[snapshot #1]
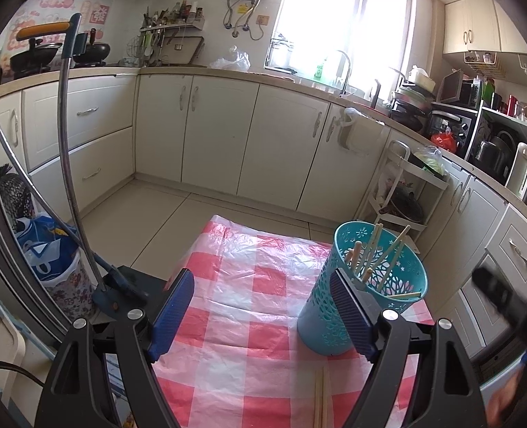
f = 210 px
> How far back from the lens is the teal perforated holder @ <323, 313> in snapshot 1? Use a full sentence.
From where the picture was taken, the teal perforated holder @ <323, 313> in snapshot 1 is about 21.6 centimetres away.
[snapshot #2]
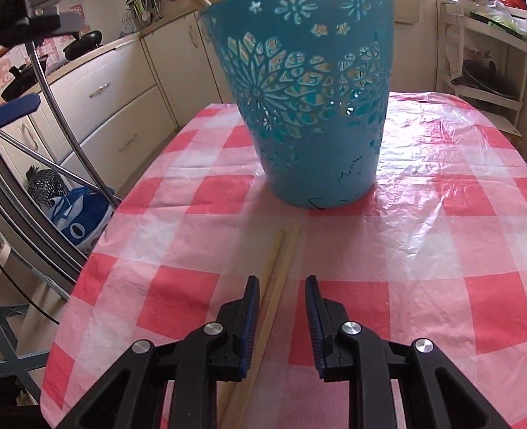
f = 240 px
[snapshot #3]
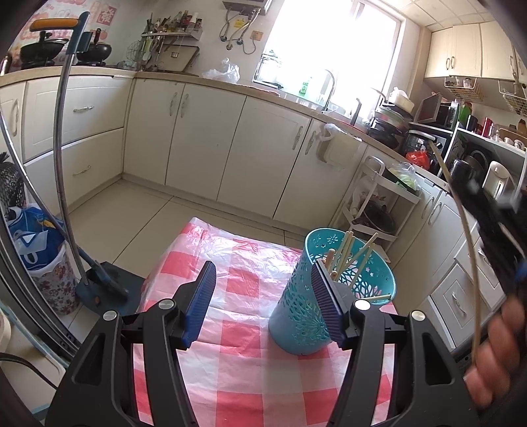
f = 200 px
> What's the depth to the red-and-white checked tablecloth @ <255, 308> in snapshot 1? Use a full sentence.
Measured from the camera, the red-and-white checked tablecloth @ <255, 308> in snapshot 1 is 29.3 centimetres away.
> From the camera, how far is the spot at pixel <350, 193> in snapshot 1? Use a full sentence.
The depth of the spot at pixel <350, 193> in snapshot 1 is 118.6 centimetres.
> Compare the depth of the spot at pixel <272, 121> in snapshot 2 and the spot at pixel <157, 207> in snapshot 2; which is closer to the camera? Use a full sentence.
Of the two, the spot at pixel <272, 121> in snapshot 2 and the spot at pixel <157, 207> in snapshot 2, the one nearest the camera is the spot at pixel <272, 121> in snapshot 2.
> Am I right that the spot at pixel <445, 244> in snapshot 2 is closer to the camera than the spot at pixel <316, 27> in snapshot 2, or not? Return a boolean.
false
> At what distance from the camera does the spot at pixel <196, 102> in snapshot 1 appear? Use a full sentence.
In camera coordinates, the spot at pixel <196, 102> in snapshot 1 has a depth of 100.5 centimetres.
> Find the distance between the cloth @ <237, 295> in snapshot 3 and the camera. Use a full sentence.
Along the camera's viewing axis, the cloth @ <237, 295> in snapshot 3 is 31.1 centimetres out.
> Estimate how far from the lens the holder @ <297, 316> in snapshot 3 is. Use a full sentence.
The estimated depth of the holder @ <297, 316> in snapshot 3 from the camera is 21.3 centimetres.
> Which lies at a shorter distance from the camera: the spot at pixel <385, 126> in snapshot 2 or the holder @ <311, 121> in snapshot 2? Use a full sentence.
Comparing the spot at pixel <385, 126> in snapshot 2 and the holder @ <311, 121> in snapshot 2, the smaller distance from the camera belongs to the holder @ <311, 121> in snapshot 2.
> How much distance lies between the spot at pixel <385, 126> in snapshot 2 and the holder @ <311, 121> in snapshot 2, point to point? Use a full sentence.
A straight line from the spot at pixel <385, 126> in snapshot 2 to the holder @ <311, 121> in snapshot 2 would be 17.8 centimetres long.
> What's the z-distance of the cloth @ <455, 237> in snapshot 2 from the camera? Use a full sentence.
The image puts the cloth @ <455, 237> in snapshot 2 at a depth of 13.3 centimetres.
